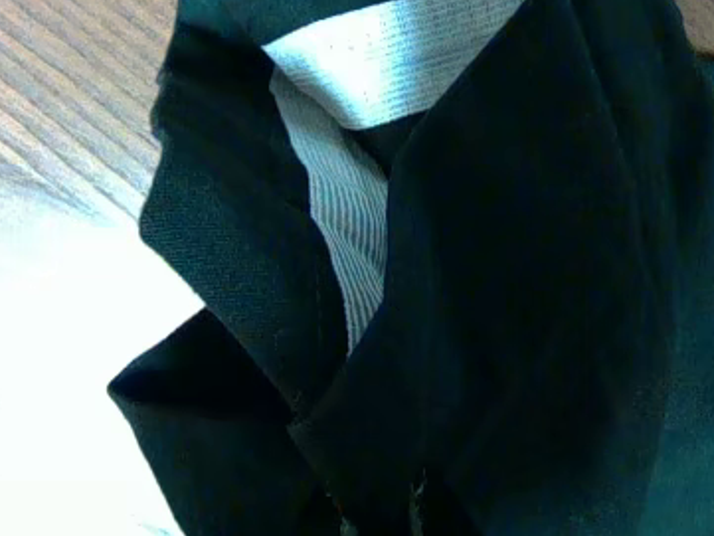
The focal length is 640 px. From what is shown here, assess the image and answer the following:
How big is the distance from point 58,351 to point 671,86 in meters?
0.21

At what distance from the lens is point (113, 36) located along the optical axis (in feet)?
0.64

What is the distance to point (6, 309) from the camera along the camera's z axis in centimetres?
20.1

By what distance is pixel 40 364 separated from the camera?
20.3cm

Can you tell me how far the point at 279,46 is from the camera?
17.8cm

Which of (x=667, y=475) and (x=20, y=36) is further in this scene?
(x=667, y=475)

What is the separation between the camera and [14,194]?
0.20 m

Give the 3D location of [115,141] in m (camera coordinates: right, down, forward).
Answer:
(-0.073, -0.039, 0.199)

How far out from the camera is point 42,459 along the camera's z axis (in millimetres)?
206

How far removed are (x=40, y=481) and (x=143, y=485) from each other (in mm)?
31

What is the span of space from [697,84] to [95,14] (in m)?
0.19

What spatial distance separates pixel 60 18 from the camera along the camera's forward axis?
0.637ft

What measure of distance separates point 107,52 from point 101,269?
6.6 centimetres

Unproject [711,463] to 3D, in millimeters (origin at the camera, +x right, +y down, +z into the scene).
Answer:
(123, 68, 216)

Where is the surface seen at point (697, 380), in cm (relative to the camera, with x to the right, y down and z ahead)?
(11.6, 3.8, 21.2)

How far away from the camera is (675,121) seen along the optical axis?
0.21m

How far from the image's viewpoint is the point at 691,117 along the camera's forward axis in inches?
8.17

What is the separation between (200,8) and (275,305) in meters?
0.09

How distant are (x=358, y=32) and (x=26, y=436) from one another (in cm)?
15.9
